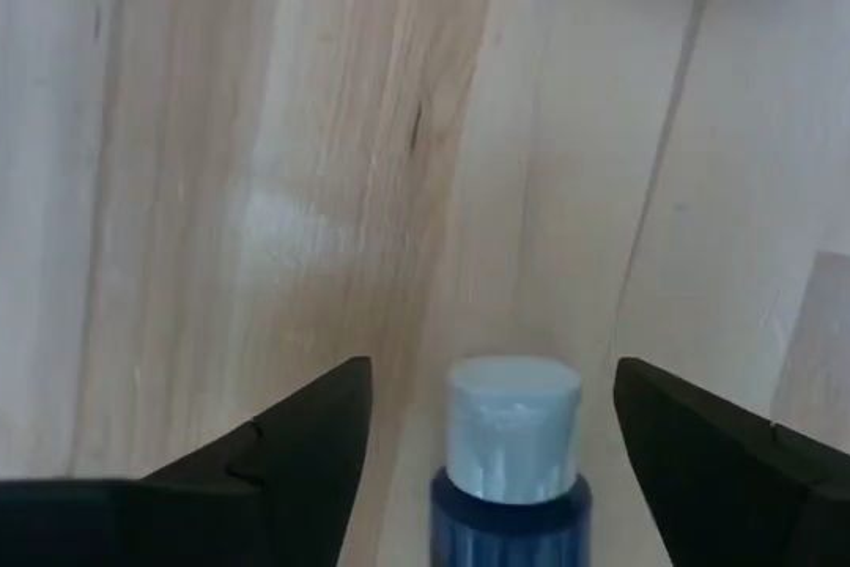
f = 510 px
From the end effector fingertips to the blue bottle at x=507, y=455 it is 0.021 metres.
